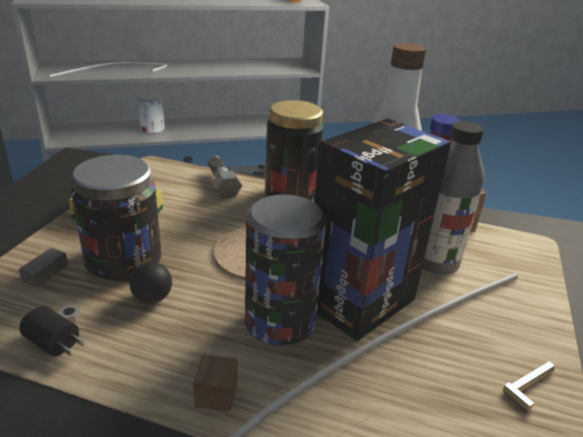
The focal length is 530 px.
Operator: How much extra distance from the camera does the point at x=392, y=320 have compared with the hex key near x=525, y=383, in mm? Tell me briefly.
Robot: Something like 67 mm.
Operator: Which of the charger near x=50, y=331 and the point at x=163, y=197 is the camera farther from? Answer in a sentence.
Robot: The point at x=163, y=197, it's more distant.
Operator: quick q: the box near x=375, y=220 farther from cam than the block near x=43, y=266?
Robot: No.
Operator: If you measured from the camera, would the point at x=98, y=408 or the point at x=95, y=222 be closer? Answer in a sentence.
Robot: The point at x=98, y=408 is closer to the camera.
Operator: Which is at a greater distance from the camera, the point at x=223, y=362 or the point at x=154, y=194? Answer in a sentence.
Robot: The point at x=154, y=194 lies farther out.
